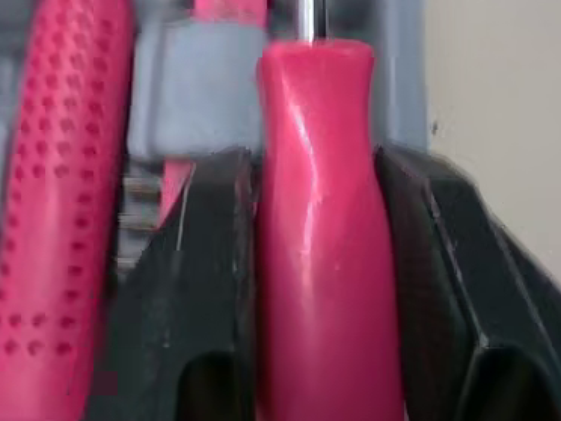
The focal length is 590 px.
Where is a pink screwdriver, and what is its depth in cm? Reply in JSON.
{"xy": [33, 373], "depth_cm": 9.7}
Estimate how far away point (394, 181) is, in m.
0.083
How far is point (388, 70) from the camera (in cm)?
11.7
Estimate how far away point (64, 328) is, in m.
0.101
